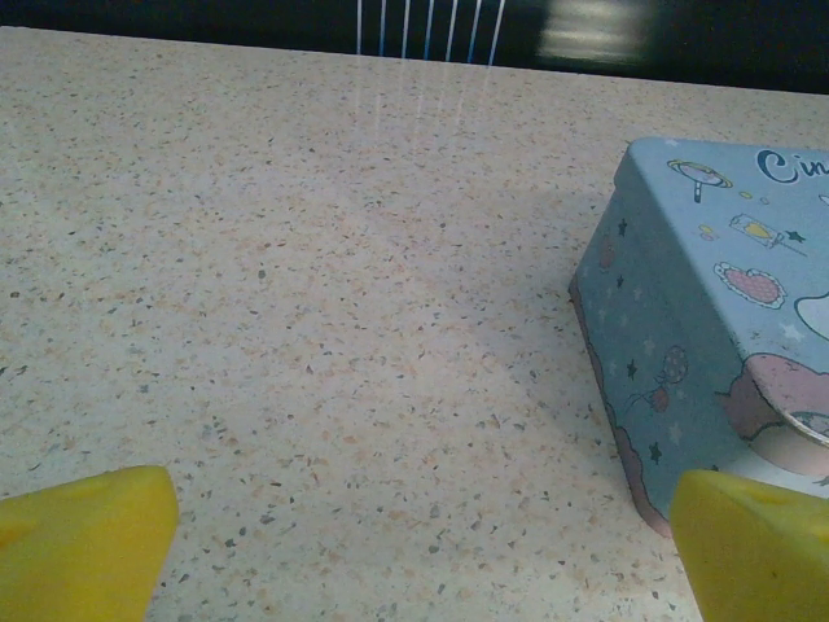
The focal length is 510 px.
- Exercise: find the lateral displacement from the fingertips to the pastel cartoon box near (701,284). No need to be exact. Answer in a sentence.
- In the left-right direction, the pastel cartoon box near (701,284) is displaced from the claw by 0.08 m to the right.
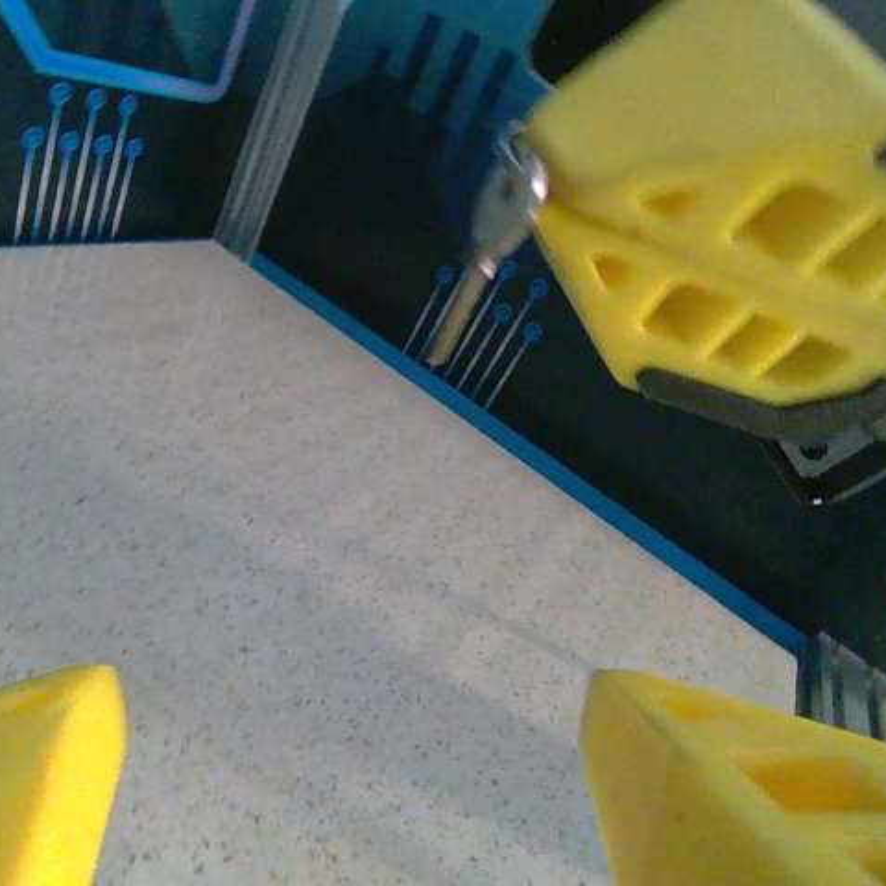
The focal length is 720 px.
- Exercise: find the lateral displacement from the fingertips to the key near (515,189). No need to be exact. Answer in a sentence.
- In the left-right direction, the key near (515,189) is displaced from the claw by 0.02 m to the right.
